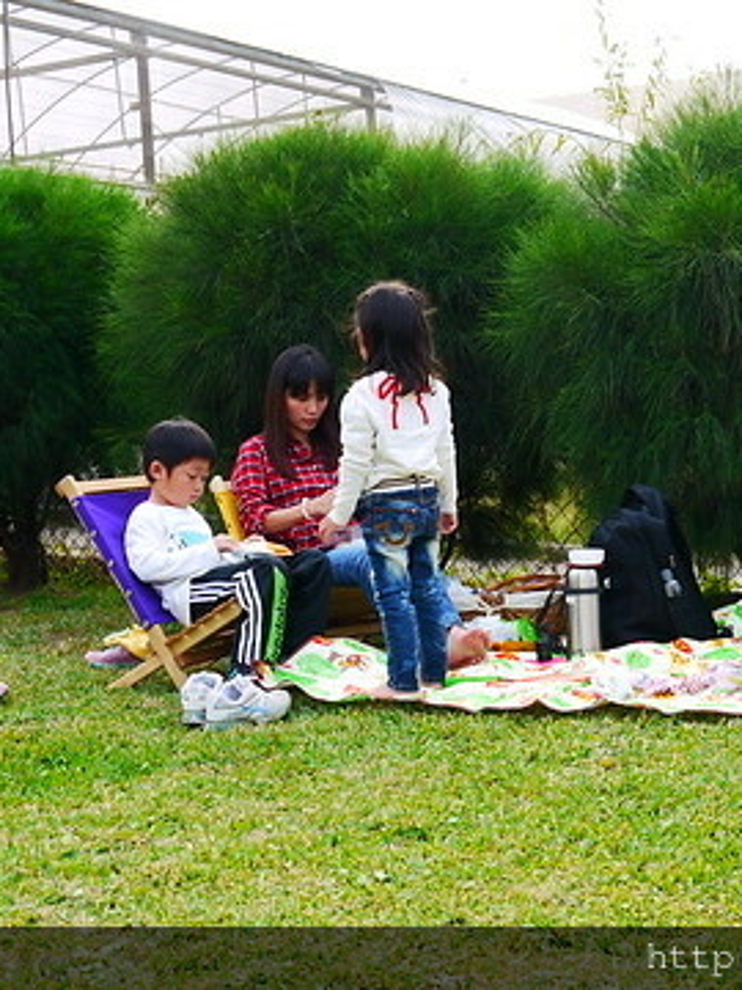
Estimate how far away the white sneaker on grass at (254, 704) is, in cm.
470.7
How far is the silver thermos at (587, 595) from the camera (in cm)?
580.1
